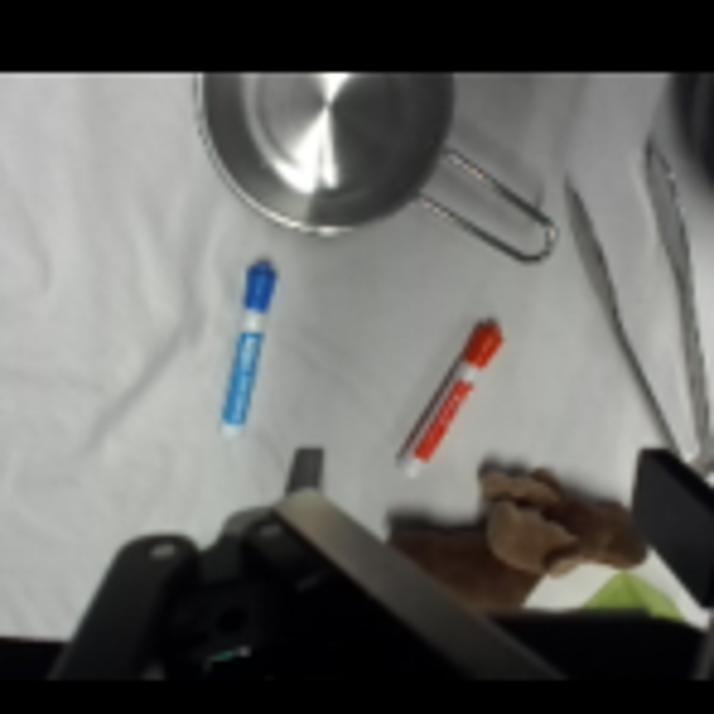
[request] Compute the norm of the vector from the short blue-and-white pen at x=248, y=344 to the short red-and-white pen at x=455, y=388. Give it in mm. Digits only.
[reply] 143
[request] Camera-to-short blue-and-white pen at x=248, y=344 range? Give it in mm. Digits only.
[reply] 389
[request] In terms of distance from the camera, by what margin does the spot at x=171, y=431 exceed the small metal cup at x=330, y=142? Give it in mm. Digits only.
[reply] 70
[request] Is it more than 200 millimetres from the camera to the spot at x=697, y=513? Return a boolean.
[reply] false
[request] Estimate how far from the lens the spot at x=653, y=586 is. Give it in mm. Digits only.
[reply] 463
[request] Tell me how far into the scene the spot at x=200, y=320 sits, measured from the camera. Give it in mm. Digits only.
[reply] 394
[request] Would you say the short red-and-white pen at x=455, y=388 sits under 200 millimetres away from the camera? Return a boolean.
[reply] false
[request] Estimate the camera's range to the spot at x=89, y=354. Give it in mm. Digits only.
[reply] 401
